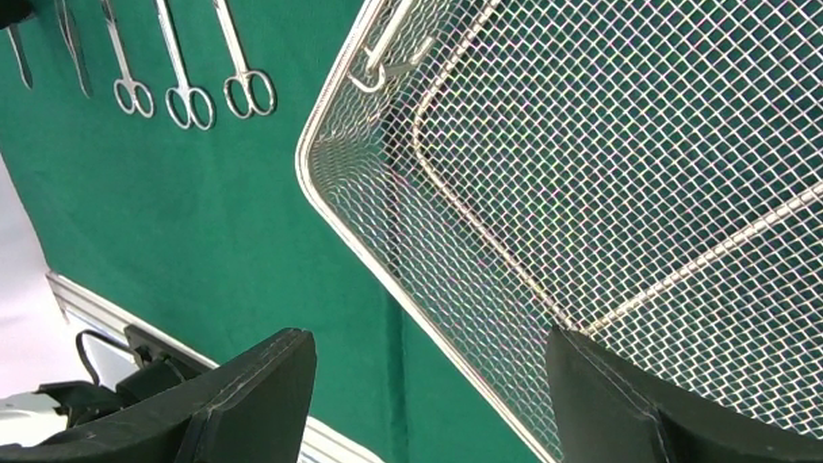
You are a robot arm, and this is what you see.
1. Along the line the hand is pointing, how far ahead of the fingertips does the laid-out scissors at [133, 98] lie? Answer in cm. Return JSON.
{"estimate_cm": 30.6}
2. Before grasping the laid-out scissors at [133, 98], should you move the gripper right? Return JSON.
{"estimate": false}
